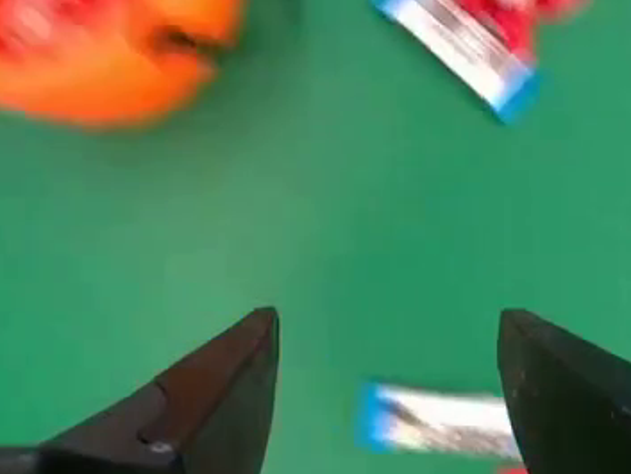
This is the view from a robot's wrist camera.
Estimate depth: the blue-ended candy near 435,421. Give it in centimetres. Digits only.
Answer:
31.3
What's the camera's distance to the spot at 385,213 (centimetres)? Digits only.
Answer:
31.8
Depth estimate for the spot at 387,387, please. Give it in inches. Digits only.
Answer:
12.4
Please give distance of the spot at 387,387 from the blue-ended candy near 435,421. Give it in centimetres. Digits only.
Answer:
3.2
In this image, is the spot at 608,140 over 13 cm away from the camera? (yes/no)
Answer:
Yes
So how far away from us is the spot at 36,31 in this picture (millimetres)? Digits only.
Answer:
305
